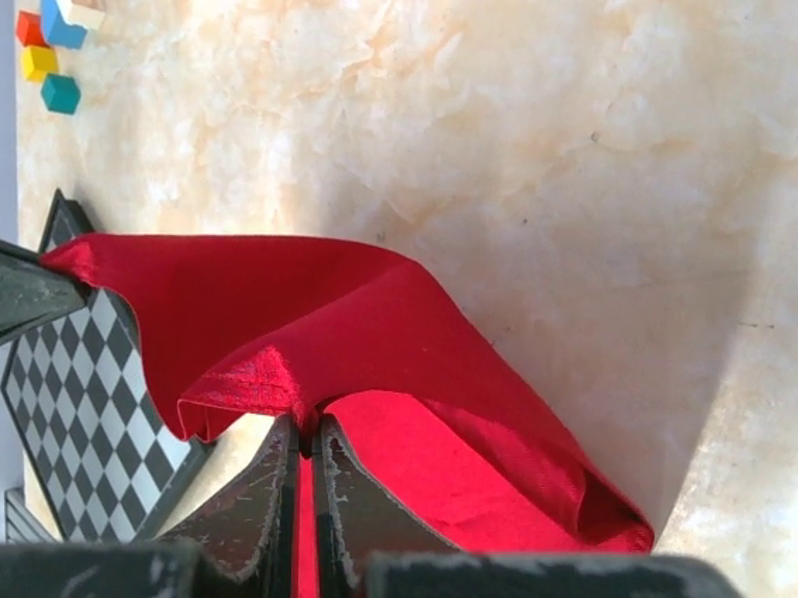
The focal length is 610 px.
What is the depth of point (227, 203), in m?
0.45
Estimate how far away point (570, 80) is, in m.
0.27
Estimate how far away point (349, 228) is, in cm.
36.6
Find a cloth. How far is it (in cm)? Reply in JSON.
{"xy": [301, 345], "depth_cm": 16.0}
